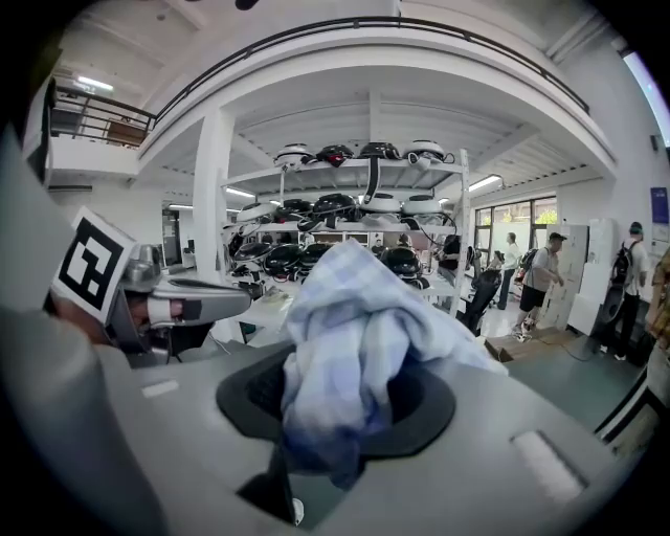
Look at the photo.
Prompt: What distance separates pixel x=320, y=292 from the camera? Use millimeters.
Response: 96 millimeters.

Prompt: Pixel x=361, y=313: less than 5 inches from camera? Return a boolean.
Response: True

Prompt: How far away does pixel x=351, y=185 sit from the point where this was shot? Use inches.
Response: 57.0 inches.

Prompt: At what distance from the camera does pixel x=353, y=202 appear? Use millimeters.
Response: 1158 millimeters.

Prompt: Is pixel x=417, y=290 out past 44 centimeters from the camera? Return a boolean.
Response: True

